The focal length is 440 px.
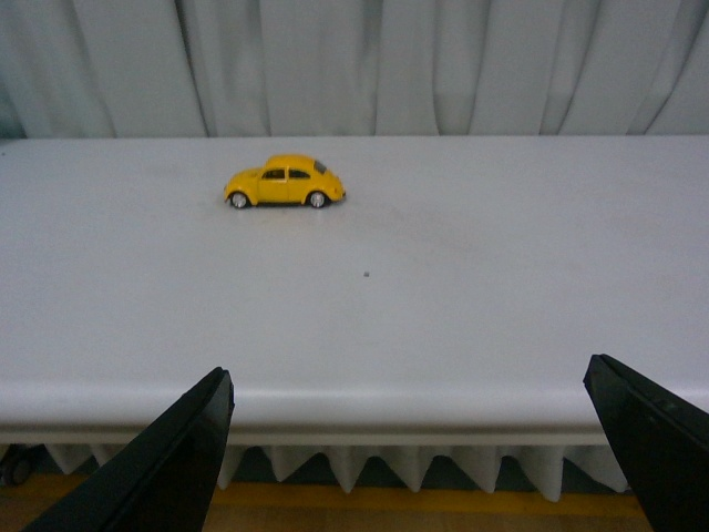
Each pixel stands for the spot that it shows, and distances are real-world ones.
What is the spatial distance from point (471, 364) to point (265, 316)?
0.155 m

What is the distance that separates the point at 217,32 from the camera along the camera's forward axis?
587 mm

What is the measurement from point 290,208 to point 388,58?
0.916 ft

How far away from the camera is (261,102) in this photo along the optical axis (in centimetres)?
65.0

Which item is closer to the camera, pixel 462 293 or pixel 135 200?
pixel 462 293

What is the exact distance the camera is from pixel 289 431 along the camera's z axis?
0.910 feet

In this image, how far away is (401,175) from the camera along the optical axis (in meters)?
0.571

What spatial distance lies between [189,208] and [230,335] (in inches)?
9.15

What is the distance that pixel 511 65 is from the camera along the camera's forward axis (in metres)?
0.609

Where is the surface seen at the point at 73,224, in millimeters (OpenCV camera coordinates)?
(-307, -51, 477)

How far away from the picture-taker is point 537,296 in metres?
0.359

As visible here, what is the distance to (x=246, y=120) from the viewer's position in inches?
26.20

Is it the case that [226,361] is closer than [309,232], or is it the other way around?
[226,361]

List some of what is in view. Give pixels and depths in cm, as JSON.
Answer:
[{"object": "toy", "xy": [284, 184], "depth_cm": 46.9}]

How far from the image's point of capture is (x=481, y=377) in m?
0.286

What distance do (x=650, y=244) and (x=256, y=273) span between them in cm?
38.1

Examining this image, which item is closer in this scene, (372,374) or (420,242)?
(372,374)

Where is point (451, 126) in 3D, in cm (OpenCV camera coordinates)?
(14.7, -22.0, 67.0)
